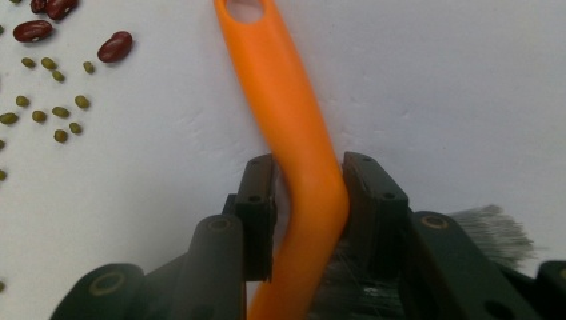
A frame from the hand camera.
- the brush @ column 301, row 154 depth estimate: 8 centimetres
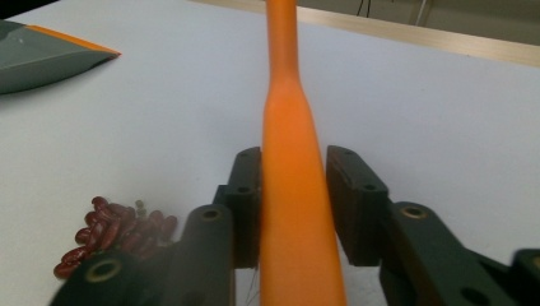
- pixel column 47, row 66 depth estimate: 26 centimetres
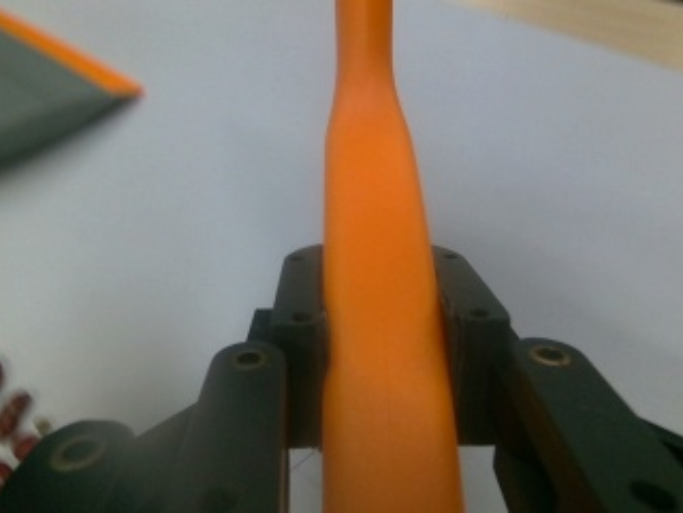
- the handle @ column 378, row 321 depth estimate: 8 centimetres
